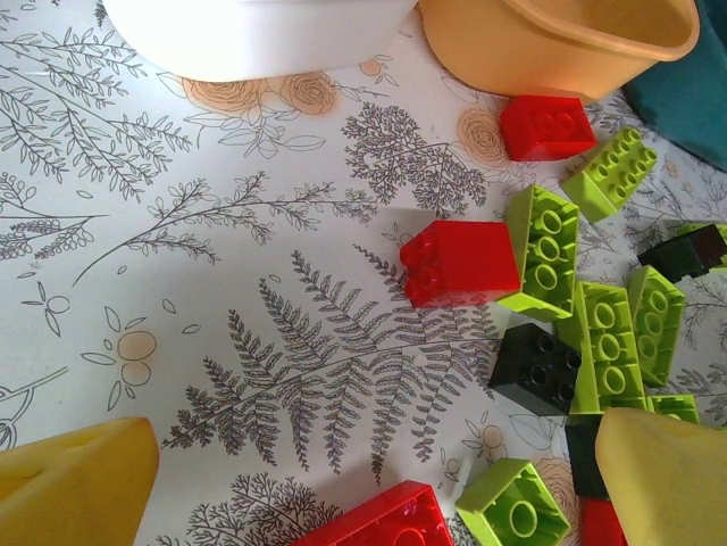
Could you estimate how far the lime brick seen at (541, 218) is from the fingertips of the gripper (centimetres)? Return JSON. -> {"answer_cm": 17.0}
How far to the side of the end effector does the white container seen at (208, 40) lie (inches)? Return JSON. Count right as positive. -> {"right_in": -2.5}
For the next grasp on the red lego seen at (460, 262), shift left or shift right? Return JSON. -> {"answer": "right"}
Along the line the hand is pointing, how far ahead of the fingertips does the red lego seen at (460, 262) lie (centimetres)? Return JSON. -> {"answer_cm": 10.1}
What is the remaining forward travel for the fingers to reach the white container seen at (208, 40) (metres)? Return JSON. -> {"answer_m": 0.122}
